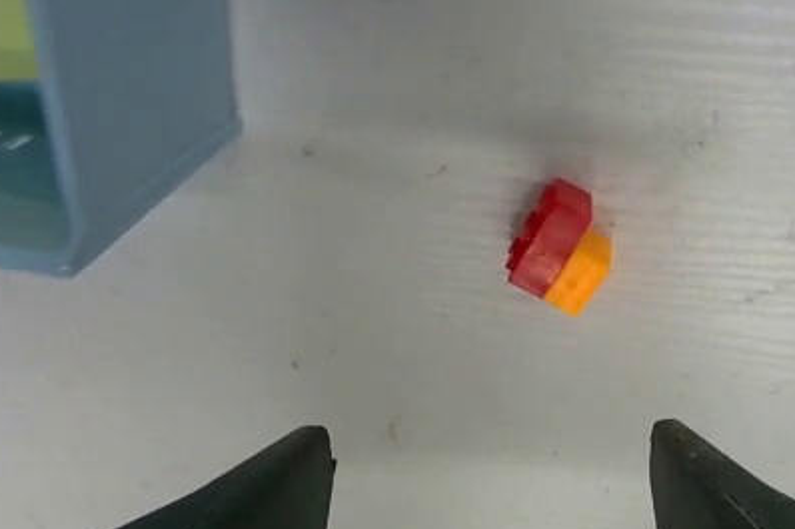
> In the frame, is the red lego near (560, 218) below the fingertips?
No.
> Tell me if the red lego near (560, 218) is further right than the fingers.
Yes.
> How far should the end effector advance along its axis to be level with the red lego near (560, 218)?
Roughly 0.058 m.
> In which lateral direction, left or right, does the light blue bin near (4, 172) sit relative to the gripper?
Left.
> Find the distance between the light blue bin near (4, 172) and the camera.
Roughly 0.148 m.
